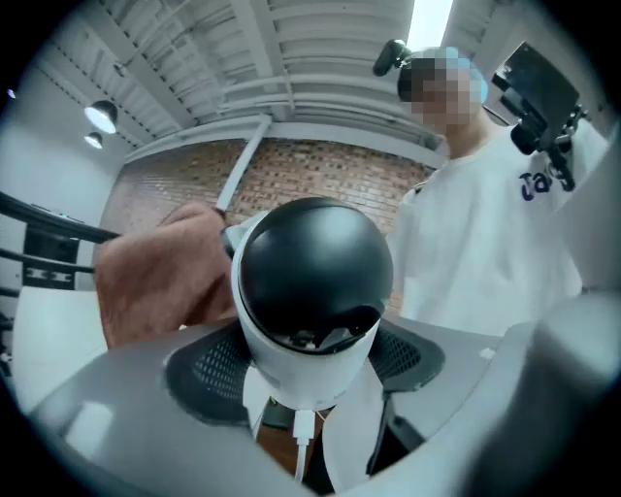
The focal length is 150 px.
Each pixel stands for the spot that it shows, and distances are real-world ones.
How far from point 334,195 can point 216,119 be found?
7.606 feet

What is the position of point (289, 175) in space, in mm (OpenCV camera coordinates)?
(-186, -638, 1273)

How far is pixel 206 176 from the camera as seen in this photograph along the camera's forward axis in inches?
55.84

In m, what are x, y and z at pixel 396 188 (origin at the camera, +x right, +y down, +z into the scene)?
(0.763, -0.490, 1.140)

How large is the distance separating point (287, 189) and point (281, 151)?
0.480m

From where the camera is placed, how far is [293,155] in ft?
4.312

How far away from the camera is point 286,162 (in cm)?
130.6

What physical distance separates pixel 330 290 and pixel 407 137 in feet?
7.632

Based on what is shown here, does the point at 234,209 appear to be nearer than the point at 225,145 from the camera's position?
Yes

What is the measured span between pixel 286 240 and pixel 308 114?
2.300 m

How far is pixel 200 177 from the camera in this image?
1.429 metres

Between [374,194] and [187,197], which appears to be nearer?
[374,194]

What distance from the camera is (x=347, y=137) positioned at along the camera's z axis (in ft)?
4.232

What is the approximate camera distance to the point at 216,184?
1366 millimetres

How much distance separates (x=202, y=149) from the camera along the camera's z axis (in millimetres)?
1545

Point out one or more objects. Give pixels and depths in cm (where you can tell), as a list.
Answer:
- white cable (304, 440)
- glossy black dome (312, 273): 5.1 cm
- cloth (160, 277)

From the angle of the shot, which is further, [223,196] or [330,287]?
[223,196]

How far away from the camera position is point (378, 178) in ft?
3.854
